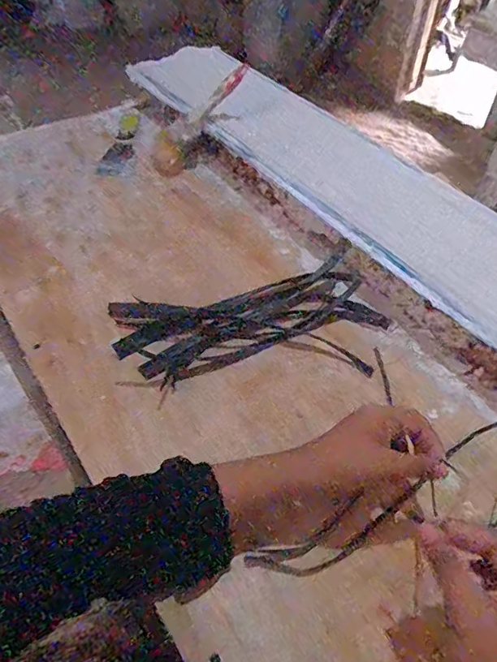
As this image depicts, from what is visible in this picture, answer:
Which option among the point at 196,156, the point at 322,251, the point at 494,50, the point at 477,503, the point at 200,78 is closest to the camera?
the point at 477,503

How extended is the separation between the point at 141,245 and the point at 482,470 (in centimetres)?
49.9

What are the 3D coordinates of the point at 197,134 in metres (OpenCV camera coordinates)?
(-0.082, -0.317, 0.775)

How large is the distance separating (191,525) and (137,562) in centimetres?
5.0

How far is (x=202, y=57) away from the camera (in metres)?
0.972

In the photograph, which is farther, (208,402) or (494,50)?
(494,50)

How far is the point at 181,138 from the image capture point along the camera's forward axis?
30.84 inches

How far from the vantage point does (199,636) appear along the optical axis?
0.368 m

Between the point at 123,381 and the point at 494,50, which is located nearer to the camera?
the point at 123,381

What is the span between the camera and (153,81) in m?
0.933

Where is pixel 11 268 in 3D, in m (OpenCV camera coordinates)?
(-0.310, -0.082, 0.631)

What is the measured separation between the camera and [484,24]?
1365mm

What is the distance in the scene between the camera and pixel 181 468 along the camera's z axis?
0.411 metres

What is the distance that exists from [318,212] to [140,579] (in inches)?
18.22

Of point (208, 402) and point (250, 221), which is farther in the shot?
point (250, 221)

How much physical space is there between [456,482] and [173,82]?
0.891m

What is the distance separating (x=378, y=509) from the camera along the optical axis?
1.387 ft

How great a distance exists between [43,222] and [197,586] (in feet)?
1.732

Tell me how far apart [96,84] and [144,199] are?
0.286 meters

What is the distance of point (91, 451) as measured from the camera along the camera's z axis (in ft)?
1.547

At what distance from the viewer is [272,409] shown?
49.8cm

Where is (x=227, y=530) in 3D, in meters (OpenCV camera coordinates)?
(-0.017, 0.169, 0.406)

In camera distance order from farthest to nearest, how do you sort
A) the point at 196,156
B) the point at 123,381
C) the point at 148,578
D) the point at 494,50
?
the point at 494,50
the point at 196,156
the point at 123,381
the point at 148,578
